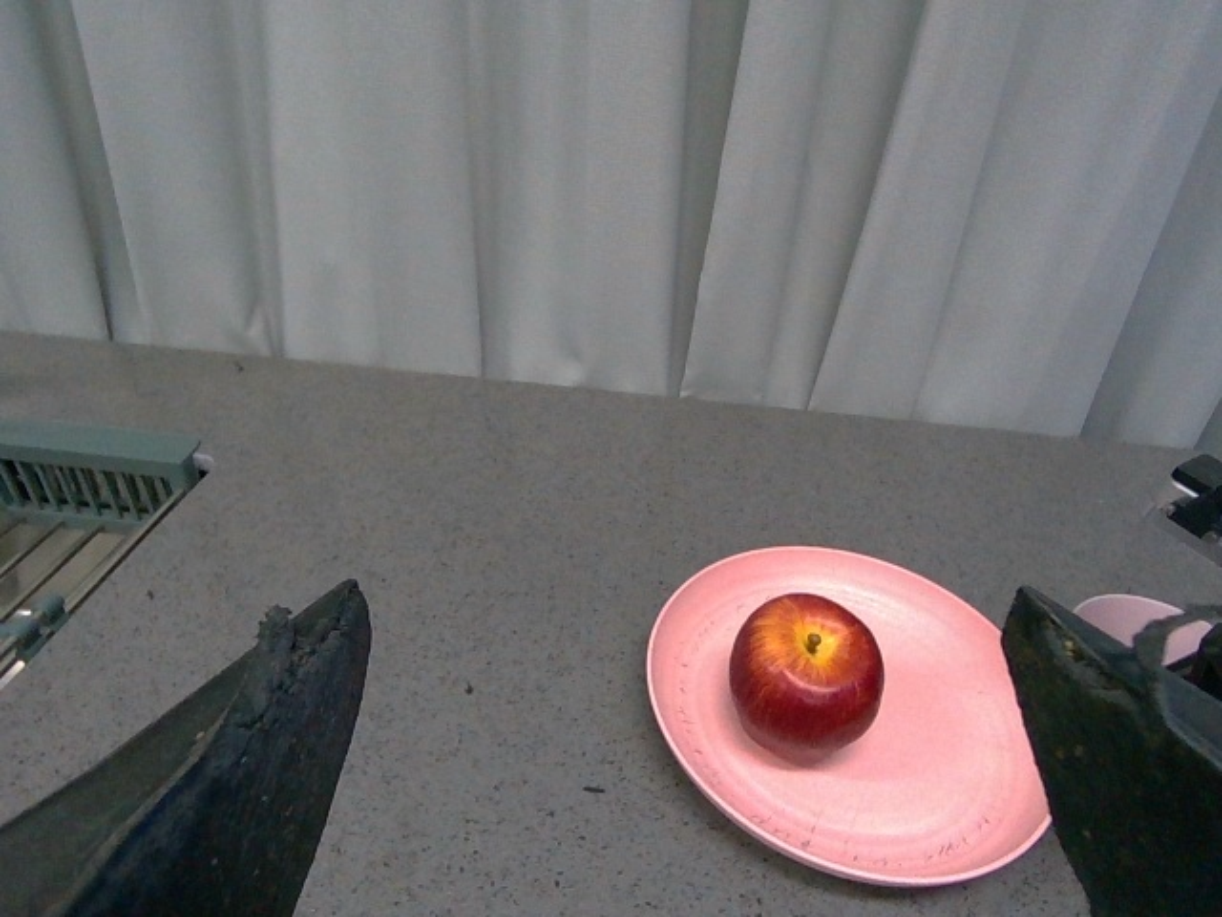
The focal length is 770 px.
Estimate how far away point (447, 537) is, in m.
0.558
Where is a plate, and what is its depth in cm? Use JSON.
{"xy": [930, 801], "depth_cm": 39.1}
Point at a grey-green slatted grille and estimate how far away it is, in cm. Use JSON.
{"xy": [83, 488], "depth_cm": 64.9}
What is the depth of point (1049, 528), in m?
0.614
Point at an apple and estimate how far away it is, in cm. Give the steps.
Pixel: (804, 658)
Edge pixels: (769, 750), (841, 606)
Size in pixels = √((841 − 769)² + (750 − 606)²) = 161 px
Physical size ≈ 8.3 cm
Distance = focal length × physical size / size in pixels = 770 × 8.3 / 161 = 39.7 cm
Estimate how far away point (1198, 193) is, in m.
0.628
